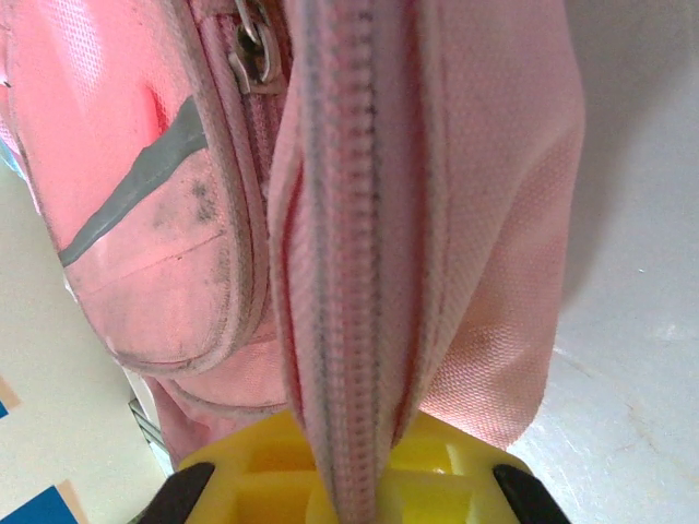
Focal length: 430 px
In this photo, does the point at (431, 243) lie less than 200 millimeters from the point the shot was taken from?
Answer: yes
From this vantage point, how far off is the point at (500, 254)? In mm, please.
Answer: The point at (500, 254) sits about 99 millimeters away.
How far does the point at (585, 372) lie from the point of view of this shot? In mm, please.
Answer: The depth is 123 millimeters.
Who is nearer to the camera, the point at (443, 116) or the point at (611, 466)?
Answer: The point at (443, 116) is nearer the lens.
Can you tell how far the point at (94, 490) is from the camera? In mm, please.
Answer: I'd estimate 631 millimeters.
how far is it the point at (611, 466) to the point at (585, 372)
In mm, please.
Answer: They're about 34 millimeters apart.
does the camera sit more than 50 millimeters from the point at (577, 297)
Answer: yes
